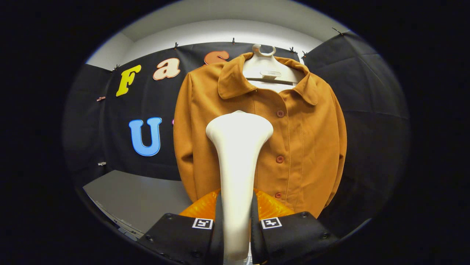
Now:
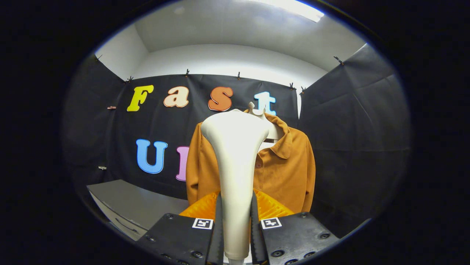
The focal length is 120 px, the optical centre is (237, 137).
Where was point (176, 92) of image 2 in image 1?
[165, 64]
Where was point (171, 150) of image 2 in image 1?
[166, 125]
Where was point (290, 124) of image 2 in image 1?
hidden
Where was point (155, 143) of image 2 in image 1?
[149, 121]
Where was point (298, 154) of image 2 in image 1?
[326, 102]
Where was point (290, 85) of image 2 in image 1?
[291, 49]
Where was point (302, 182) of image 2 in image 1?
[334, 142]
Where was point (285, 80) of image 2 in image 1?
[284, 45]
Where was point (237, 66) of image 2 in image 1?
[231, 35]
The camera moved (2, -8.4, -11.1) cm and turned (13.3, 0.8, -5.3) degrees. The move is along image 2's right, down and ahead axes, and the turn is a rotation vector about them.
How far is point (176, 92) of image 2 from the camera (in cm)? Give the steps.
In image 1: (165, 64)
Lens distortion: too large to triangulate
Estimated depth ≈ 88.1 cm
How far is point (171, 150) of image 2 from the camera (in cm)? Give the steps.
In image 1: (166, 125)
Lens distortion: too large to triangulate
Estimated depth ≈ 83.5 cm
